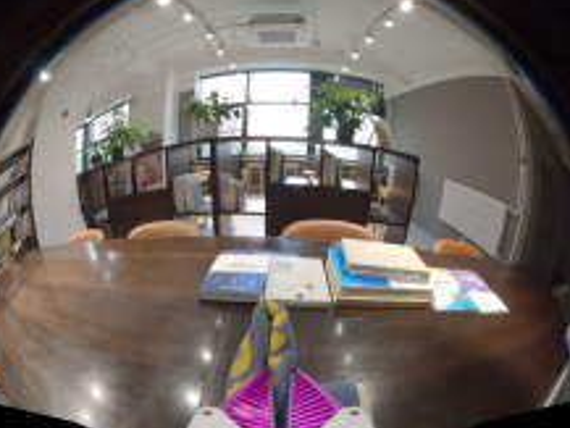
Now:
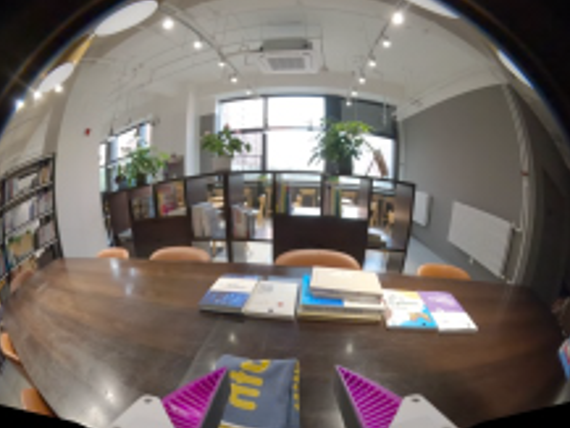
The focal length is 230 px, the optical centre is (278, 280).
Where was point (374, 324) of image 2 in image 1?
[419, 308]
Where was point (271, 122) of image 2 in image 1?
[254, 96]
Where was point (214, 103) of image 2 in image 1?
[194, 80]
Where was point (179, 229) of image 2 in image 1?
[160, 204]
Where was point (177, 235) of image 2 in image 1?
[157, 210]
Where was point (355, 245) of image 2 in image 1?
[357, 218]
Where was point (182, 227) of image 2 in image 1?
[163, 201]
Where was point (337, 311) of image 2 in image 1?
[383, 293]
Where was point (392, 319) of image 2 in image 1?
[438, 301]
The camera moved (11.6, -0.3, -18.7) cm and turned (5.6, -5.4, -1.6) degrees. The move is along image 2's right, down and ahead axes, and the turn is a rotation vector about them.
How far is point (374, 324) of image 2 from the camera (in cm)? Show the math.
Match in image 1: (419, 308)
Lens distortion: too large to triangulate
Depth: about 64.0 cm
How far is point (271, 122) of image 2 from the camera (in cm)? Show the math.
Match in image 1: (254, 96)
Lens distortion: too large to triangulate
Depth: about 478.4 cm
